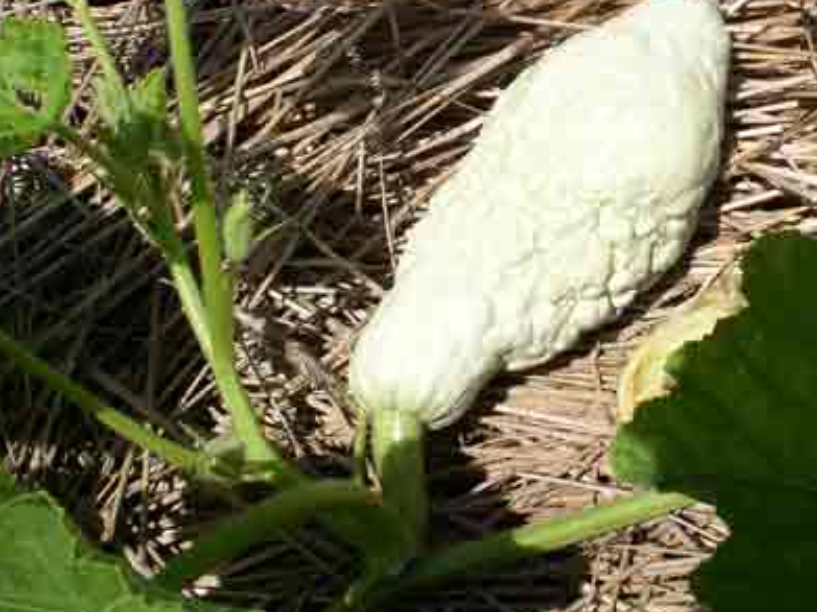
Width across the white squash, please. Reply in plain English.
I'd put it at 0.093 m.
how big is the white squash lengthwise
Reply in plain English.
0.221 m end to end.
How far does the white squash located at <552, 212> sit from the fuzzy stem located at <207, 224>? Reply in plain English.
About 0.157 m.
